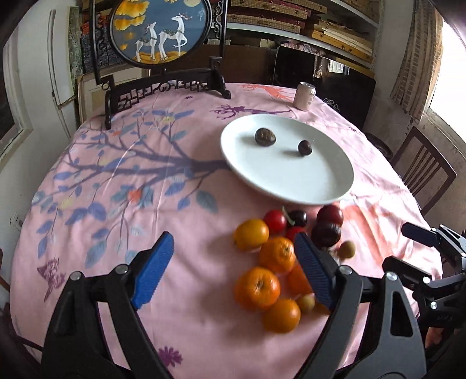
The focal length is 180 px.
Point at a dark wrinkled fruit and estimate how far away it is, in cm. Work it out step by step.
Position in the image: (264, 137)
Endpoints: (254, 137), (275, 137)
Size in the image = 275 - 254 = 21 px
Actual size ≈ 4.2 cm
Depth = focal length · actual size / size in the image = 180 · 4.2 / 21 = 36.0 cm
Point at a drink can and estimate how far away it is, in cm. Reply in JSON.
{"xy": [305, 94], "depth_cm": 48.7}
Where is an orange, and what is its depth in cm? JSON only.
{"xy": [282, 317], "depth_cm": 12.6}
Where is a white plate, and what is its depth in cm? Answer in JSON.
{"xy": [319, 178], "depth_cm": 29.6}
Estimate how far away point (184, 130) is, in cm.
36.5
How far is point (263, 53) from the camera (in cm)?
96.7
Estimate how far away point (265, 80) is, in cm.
109.4
